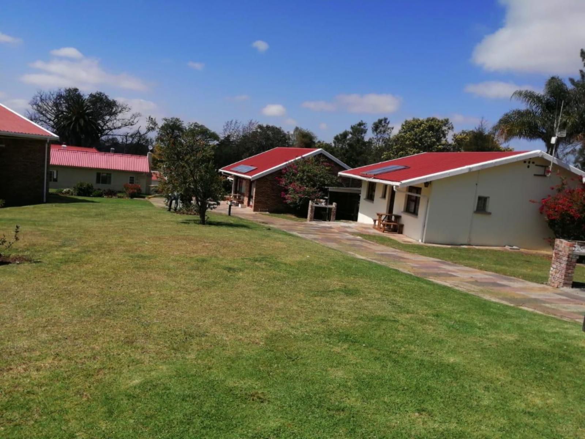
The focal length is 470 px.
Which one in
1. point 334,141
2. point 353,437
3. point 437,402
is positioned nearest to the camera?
point 353,437

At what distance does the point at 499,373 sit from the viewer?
5250 millimetres

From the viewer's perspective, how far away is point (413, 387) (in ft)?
15.2

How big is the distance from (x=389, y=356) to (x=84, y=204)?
2298cm

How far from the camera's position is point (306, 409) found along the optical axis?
401 cm

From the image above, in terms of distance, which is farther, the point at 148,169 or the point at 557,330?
the point at 148,169

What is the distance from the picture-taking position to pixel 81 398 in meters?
3.88

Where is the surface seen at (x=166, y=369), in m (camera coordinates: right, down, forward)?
(-1.20, 1.43, 4.52)

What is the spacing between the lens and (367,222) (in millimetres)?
27859

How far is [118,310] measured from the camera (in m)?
6.10

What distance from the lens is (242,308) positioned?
6.65 metres

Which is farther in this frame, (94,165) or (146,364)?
(94,165)

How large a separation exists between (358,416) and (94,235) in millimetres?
10039

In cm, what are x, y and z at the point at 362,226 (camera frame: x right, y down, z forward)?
(380, 38, 2559)

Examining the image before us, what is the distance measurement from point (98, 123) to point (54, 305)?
74792mm

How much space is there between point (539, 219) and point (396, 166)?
7.65 metres

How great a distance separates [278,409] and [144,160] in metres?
41.8

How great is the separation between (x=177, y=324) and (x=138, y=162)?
128 ft

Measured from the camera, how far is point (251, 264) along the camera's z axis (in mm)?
9812

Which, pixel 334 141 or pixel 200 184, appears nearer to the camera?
pixel 200 184

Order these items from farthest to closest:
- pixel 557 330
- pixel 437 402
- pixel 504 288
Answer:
pixel 504 288, pixel 557 330, pixel 437 402

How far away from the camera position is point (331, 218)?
93.3ft

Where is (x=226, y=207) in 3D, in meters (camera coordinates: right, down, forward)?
(-4.61, -0.80, 33.09)
